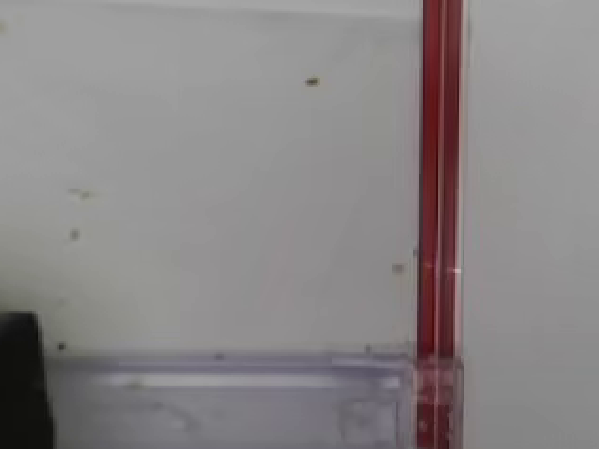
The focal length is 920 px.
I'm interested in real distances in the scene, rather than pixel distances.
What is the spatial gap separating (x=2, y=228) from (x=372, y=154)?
0.332 feet

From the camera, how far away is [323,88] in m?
0.24

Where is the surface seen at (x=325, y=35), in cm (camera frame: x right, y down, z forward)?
(0.7, -4.9, 23.7)

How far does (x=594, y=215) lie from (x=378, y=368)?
2.85 inches

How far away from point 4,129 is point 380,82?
100 mm

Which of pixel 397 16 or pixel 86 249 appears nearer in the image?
pixel 397 16

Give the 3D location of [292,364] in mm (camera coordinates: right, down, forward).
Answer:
(-2, 38, 261)

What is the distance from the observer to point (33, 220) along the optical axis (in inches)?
10.08

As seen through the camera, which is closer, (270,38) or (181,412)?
(270,38)

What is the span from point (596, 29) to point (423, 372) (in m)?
0.10

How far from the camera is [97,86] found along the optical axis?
24.5 centimetres

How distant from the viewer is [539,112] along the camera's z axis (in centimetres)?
23.8

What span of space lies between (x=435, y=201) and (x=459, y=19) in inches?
1.92

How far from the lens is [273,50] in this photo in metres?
0.24

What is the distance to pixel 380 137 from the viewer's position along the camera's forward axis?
0.24 m

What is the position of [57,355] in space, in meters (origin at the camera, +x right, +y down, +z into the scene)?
(-0.066, 0.035, 0.266)

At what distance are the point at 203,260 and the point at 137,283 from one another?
0.02 meters

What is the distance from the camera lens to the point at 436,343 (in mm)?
257

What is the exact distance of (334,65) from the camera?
0.24m

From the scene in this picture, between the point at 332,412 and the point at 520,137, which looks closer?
the point at 520,137

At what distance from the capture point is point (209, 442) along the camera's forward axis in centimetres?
26.9
